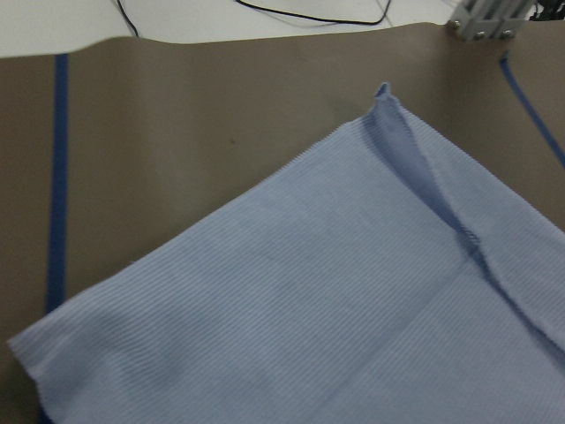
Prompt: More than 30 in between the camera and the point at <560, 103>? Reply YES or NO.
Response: NO

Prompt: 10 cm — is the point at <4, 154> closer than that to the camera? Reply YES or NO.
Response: NO

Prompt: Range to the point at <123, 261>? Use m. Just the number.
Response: 0.254

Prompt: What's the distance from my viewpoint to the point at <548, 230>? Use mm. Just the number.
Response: 311

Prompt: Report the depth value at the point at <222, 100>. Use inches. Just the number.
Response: 13.1

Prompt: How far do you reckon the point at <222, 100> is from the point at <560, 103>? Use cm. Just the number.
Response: 31.8

